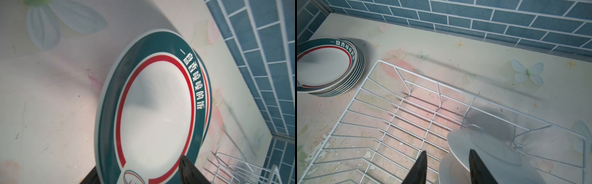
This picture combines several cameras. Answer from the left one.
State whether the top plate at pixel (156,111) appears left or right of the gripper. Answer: right
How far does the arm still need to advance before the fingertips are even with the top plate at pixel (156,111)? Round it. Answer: about 0.07 m
